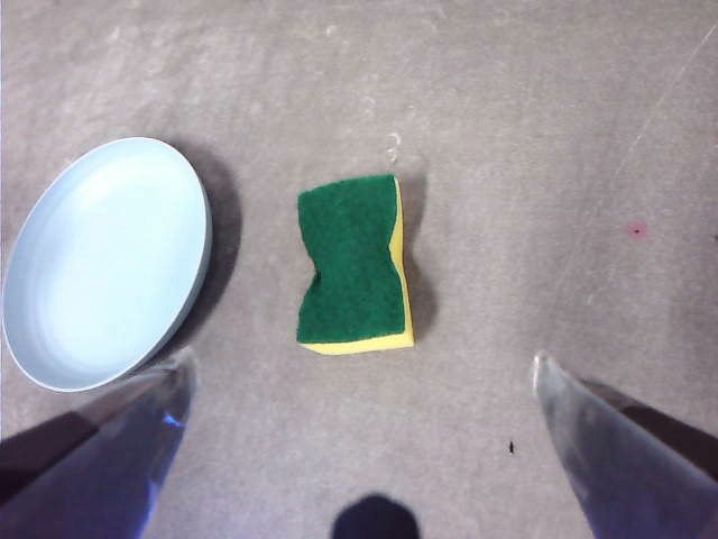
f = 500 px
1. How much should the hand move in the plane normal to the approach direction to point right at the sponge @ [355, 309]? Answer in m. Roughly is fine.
To line the gripper up with the sponge @ [355, 309] in its own frame, it should move 0.01 metres to the left and 0.05 metres down.
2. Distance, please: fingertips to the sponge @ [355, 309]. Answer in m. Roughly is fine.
Around 0.15 metres to the sponge @ [355, 309].
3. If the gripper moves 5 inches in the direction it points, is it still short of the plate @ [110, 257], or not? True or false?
True
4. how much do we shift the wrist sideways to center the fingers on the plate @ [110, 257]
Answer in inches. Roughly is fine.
For the plate @ [110, 257]: 8 inches to the left.
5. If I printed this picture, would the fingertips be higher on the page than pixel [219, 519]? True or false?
True.
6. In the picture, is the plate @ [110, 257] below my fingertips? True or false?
False.
